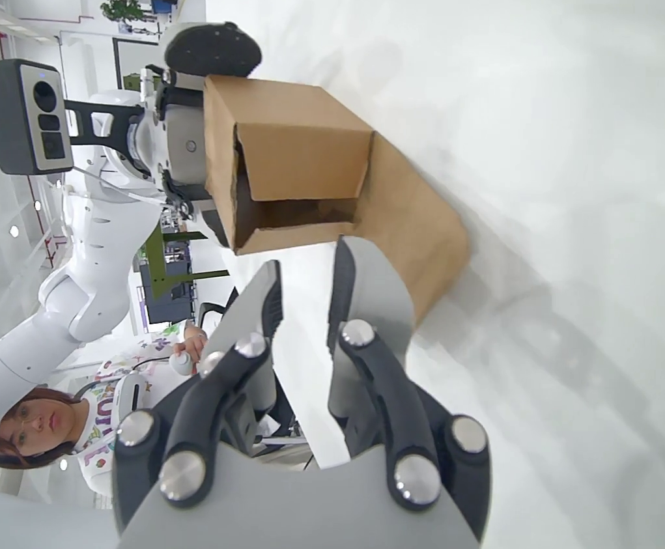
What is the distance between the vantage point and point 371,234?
0.184 m

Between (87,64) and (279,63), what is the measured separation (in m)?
5.494

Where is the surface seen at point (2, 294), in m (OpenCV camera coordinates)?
(-5.041, 0.317, 4.240)

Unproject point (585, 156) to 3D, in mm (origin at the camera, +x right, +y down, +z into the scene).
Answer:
(74, -34, 87)

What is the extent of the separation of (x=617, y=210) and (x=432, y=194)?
6.7 cm

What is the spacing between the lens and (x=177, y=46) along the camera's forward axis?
0.158 metres

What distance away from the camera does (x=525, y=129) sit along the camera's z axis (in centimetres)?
10.1

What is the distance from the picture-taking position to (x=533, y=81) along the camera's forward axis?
0.096 m

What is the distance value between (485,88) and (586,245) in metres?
0.066

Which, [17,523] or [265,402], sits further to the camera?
[17,523]

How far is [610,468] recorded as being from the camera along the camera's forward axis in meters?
0.093

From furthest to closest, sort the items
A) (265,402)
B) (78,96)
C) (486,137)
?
(78,96)
(486,137)
(265,402)

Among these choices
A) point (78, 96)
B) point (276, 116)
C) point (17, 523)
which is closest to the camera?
point (276, 116)

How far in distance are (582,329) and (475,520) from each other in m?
0.069

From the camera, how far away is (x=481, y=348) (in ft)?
0.434

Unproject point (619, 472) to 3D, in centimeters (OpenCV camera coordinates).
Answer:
(8.7, 6.0, 9.1)

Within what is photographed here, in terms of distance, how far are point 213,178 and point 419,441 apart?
0.620ft

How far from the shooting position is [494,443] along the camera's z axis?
0.435ft

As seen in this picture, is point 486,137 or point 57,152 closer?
point 486,137

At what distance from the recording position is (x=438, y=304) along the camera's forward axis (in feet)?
0.491

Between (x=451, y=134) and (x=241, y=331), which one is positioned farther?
(x=451, y=134)

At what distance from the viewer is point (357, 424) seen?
0.082 m

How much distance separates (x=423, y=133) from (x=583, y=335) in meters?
0.102
